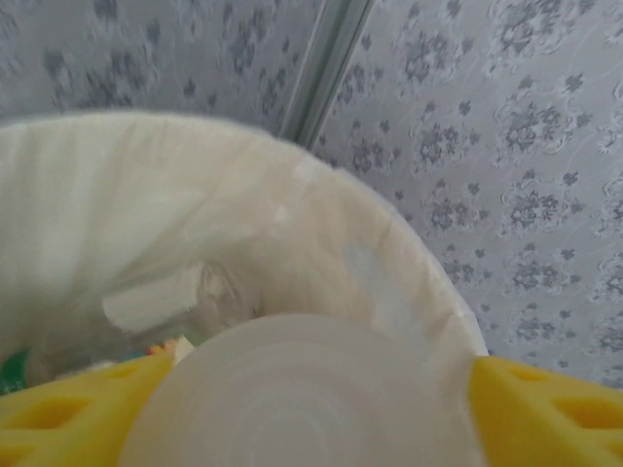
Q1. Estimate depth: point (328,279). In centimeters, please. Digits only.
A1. 25

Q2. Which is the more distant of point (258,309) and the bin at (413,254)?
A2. point (258,309)

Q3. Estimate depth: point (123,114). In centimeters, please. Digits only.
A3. 19

